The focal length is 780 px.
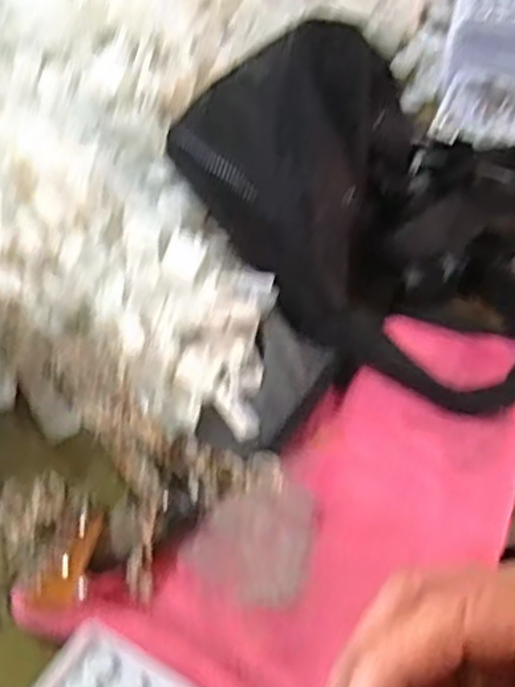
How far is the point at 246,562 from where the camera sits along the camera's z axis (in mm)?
371

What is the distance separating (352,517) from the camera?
390 mm

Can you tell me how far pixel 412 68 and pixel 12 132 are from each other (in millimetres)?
356

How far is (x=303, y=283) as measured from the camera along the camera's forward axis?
46.5 centimetres

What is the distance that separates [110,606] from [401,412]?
0.189 metres

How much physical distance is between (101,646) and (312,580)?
0.345ft

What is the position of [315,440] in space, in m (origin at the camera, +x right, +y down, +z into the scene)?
(0.032, 0.054, 0.426)

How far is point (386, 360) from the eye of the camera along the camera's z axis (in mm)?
448

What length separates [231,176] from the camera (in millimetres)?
503

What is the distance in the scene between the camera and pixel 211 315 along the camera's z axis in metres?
0.443

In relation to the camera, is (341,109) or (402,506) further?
(341,109)

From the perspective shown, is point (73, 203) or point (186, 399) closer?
point (186, 399)

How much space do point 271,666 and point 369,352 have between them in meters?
0.189

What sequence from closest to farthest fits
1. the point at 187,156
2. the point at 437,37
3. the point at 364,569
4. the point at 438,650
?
the point at 438,650, the point at 364,569, the point at 187,156, the point at 437,37

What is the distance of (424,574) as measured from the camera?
0.816 ft

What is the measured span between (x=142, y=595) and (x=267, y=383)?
5.40 inches

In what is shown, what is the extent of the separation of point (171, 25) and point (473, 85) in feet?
0.781

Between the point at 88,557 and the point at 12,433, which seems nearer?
the point at 88,557

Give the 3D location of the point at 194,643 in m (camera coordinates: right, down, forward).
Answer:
(-0.028, 0.134, 0.336)

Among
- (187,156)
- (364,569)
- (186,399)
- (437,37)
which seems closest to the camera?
(364,569)

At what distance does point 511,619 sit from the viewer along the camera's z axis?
22.5 cm

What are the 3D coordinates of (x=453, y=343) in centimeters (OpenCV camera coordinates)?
(11.5, 0.1, 46.2)

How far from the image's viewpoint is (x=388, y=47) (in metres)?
0.729
